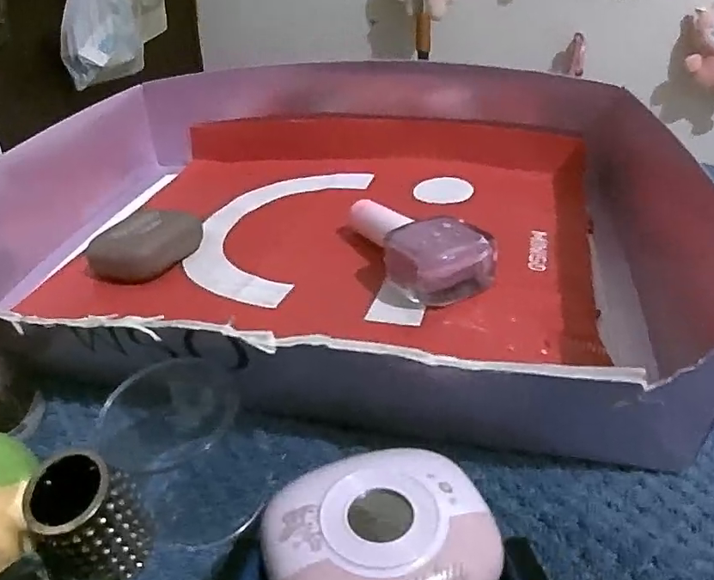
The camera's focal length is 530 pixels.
Which is closer: the spot at pixel <548, 117>, the spot at pixel <87, 389>?
The spot at pixel <87, 389> is in front.
closer one? the spot at pixel <126, 479> / the spot at pixel <612, 169>
The spot at pixel <126, 479>, by the look of it.
20 centimetres: is the spot at pixel <92, 207> farther than that from the camera?
yes
depth of the spot at pixel <308, 283>
I need it in cm.
It's 21.8 centimetres away.
What's the distance from my viewpoint to the spot at pixel <4, 158> (cm)?
That's 23.7 centimetres.
